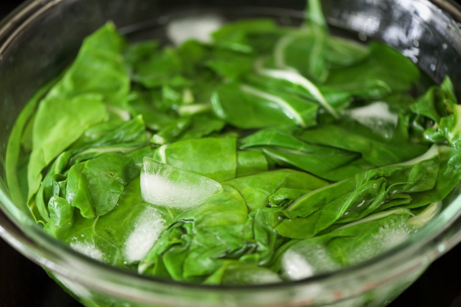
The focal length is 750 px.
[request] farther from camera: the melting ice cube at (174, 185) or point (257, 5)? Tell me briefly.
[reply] It's point (257, 5).
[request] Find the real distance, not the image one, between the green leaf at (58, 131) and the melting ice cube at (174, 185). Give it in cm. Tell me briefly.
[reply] It's about 9.2 cm.
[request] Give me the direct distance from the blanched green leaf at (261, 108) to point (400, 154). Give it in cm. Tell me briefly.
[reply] Around 9.1 cm.
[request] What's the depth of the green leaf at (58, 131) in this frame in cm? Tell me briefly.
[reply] About 44.5 cm from the camera.
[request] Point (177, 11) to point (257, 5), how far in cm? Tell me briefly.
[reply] That's roughly 5.7 cm.
